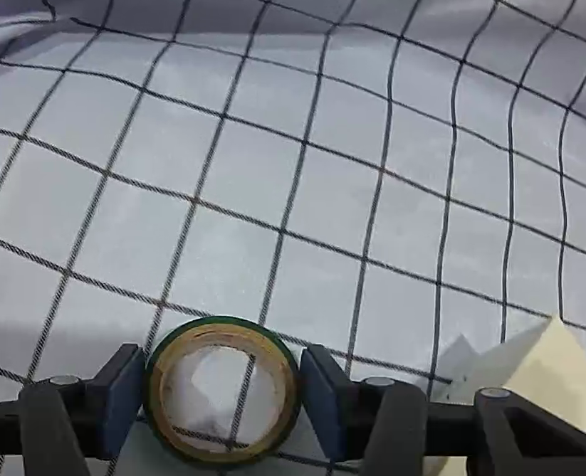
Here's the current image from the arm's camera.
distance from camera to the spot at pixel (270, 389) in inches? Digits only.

6.7

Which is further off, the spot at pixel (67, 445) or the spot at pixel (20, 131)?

spot at pixel (20, 131)

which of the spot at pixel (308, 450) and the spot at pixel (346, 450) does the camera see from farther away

spot at pixel (308, 450)

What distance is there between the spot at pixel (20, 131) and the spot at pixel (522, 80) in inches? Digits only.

9.5

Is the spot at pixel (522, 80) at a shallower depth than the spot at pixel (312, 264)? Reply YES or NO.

NO

